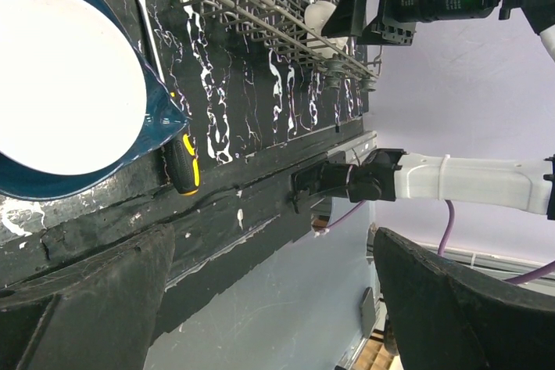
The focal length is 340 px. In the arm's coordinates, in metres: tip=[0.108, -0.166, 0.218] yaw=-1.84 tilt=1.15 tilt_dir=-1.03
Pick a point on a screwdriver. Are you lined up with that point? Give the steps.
Screwdriver: pixel (180, 158)
Going straight down, the gripper lands at: (73, 194)
Error right in the image ≈ 0.106 m
Error up in the image ≈ 0.021 m
Image right, in the arm's axes = (cos(yaw), sin(yaw)) = (cos(-1.84), sin(-1.84)) = (-0.266, -0.964)
Image up, in the arm's axes = (-sin(yaw), cos(yaw)) = (0.964, -0.266)
Move = error right × image right + error up × image up = 0.106 × (-0.266, -0.964) + 0.021 × (0.964, -0.266) = (-0.008, -0.108) m
Goal = tip + move = (0.108, -0.166) + (-0.008, -0.108) = (0.100, -0.274) m
Distance to move = √((-0.008)² + (-0.108)²) = 0.108 m
Lined up (within 0.02 m)? 0.108 ≥ 0.02, so no
